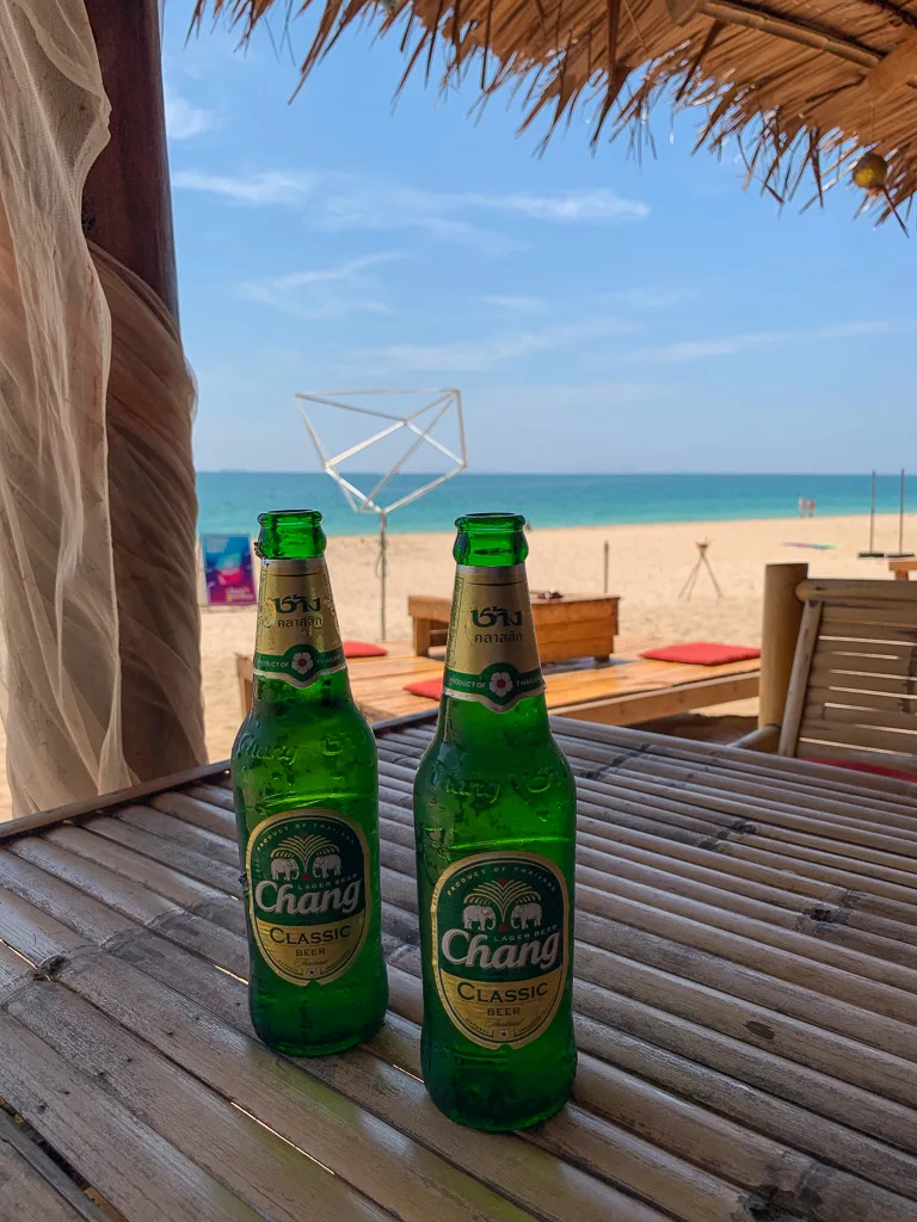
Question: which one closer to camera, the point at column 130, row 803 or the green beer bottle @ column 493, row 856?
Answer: The green beer bottle @ column 493, row 856

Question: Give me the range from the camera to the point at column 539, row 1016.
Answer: About 45.3cm

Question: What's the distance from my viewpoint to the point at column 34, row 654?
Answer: About 64.6cm

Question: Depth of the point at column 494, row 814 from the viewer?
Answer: About 46.2cm

